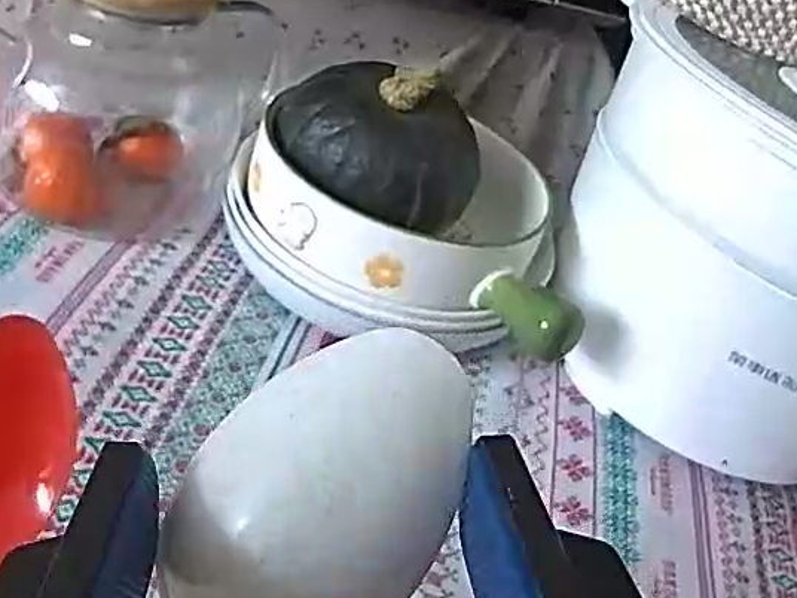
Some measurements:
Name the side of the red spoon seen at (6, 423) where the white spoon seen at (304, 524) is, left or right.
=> right
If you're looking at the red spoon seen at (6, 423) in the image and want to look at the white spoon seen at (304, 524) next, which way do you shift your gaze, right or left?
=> right
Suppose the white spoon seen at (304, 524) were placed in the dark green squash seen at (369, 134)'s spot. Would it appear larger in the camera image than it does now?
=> no
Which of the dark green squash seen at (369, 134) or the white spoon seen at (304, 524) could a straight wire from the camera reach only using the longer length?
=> the dark green squash
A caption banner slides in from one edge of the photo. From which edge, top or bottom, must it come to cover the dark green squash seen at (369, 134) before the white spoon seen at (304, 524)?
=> top
